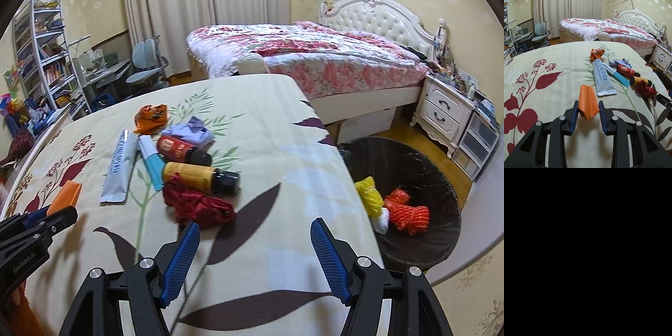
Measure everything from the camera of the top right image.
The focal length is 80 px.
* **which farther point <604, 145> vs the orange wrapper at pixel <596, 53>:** orange wrapper at pixel <596, 53>
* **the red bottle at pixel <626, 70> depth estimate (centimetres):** 19
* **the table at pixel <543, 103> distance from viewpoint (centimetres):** 15
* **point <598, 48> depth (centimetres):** 32
